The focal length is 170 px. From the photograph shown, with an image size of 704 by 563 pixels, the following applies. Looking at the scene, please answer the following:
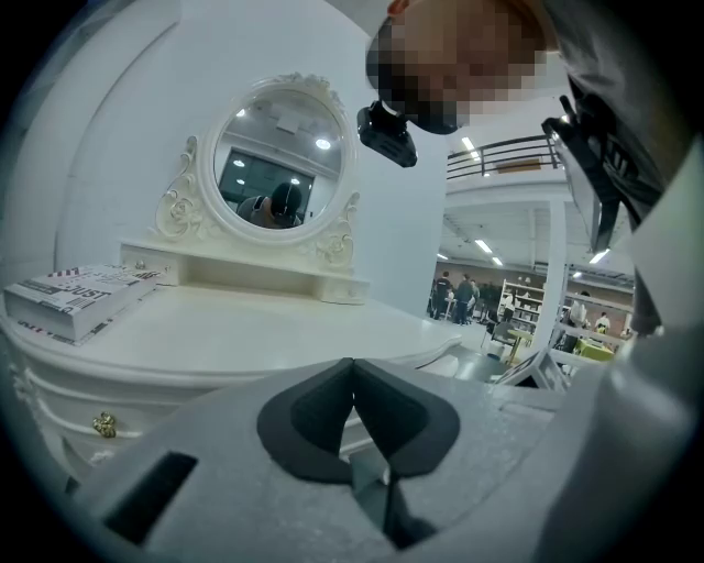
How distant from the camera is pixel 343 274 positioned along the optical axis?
0.634 m

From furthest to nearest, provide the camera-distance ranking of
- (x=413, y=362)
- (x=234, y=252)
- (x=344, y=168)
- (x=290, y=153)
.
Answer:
(x=344, y=168) → (x=290, y=153) → (x=234, y=252) → (x=413, y=362)

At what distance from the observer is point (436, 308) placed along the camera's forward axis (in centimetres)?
492.4

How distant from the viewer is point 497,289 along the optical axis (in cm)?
460.7

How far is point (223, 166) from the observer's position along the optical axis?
0.382 meters

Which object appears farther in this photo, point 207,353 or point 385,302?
point 385,302

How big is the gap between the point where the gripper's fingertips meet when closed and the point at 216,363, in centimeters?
15.1

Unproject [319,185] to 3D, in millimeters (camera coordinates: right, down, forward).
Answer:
(-121, -347, 569)

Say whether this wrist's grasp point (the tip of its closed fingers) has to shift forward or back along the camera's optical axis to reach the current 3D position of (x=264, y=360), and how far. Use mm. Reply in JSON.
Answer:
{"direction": "forward", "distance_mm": 54}

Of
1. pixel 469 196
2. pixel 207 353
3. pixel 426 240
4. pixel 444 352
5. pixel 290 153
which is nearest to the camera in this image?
pixel 207 353

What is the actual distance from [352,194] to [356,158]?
0.527 ft

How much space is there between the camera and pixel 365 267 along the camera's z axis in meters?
0.699

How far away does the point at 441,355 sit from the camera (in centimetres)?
30.1

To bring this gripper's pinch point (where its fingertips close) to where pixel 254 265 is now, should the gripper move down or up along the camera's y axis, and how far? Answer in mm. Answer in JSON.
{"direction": "up", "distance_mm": 84}

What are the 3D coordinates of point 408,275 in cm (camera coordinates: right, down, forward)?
(31.0, -1.3, 88.1)

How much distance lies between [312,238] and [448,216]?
379.9 cm

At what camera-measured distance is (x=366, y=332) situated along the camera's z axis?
0.318 m

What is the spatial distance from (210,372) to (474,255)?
19.632 feet

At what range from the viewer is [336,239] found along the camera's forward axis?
59.2cm

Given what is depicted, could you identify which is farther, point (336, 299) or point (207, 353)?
point (336, 299)

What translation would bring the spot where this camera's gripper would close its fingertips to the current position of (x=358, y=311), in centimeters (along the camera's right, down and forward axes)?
(0.9, 4.4, 35.9)

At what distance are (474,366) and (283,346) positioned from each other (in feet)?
8.214

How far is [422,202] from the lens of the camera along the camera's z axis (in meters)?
0.874

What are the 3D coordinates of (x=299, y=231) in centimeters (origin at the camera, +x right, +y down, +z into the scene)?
(-17.0, -15.1, 51.7)

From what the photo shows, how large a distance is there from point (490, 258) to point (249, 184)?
6.188 metres

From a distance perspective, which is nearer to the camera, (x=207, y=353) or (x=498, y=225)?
(x=207, y=353)

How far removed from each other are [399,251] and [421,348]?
60.4 cm
